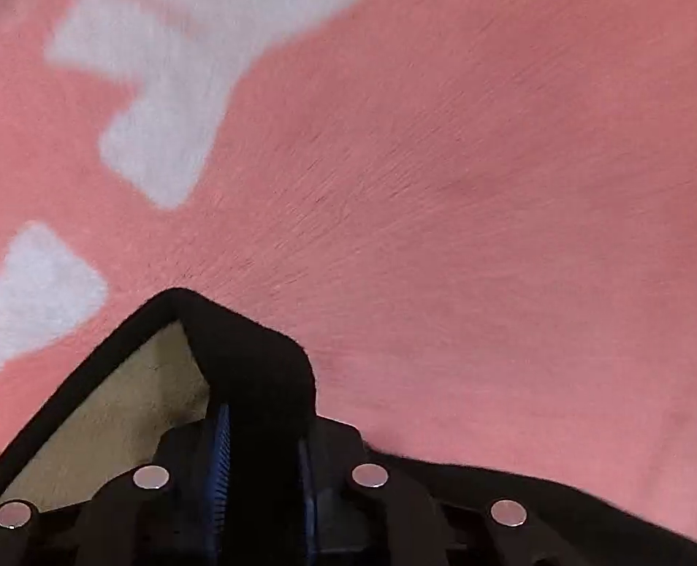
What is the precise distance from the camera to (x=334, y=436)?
0.097 m

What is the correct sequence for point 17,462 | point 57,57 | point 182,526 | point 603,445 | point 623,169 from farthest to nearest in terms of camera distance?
1. point 603,445
2. point 623,169
3. point 57,57
4. point 17,462
5. point 182,526

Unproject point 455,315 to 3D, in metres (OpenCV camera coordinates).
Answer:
(0.049, 0.014, 0.200)

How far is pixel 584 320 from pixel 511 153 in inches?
3.62

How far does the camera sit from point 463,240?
0.190m

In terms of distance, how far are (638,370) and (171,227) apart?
25.7 cm

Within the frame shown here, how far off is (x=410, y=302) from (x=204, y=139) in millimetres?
111

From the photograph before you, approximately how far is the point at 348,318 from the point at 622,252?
0.140m

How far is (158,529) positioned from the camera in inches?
2.58

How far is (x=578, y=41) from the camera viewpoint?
15.7cm

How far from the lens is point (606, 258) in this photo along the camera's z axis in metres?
0.194

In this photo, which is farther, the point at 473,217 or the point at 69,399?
the point at 473,217

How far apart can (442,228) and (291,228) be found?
0.063 meters

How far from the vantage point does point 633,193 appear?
181mm

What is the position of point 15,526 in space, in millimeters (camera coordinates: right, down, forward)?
(-55, 43, 53)

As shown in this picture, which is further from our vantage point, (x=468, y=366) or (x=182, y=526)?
(x=468, y=366)

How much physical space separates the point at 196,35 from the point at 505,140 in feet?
0.441

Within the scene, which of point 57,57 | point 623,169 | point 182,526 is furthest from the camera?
point 623,169

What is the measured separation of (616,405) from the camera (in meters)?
0.227

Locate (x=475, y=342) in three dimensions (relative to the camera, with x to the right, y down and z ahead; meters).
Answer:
(0.060, 0.027, 0.205)

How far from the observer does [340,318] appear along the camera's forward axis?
0.631 feet

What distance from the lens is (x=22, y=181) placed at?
15.6 centimetres

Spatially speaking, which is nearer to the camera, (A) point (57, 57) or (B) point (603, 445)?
(A) point (57, 57)
